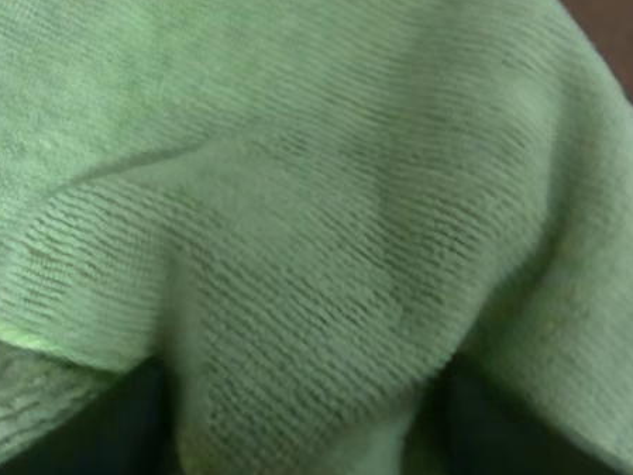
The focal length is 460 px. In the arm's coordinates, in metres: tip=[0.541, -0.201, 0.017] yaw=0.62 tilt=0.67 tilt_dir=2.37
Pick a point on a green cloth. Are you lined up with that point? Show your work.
Green cloth: pixel (300, 181)
Where the gripper would land, going straight down: (293, 391)
Error right in the picture ~ 0.002 m
Error up in the picture ~ 0.043 m
Picture right, in the arm's axes = (cos(yaw), sin(yaw)) = (cos(0.62), sin(0.62)) = (0.814, 0.581)
Picture up, in the arm's axes = (-sin(yaw), cos(yaw)) = (-0.581, 0.814)
Move = error right * picture right + error up * picture up = 0.002 * (0.814, 0.581) + 0.043 * (-0.581, 0.814) = (-0.023, 0.036) m
New position = tip + move = (0.541, -0.201) + (-0.023, 0.036) = (0.518, -0.165) m
Distance to move = sqrt((-0.023)**2 + 0.036**2) = 0.043 m
Lined up (within 0.02 m)? 0.043 >= 0.02, so no
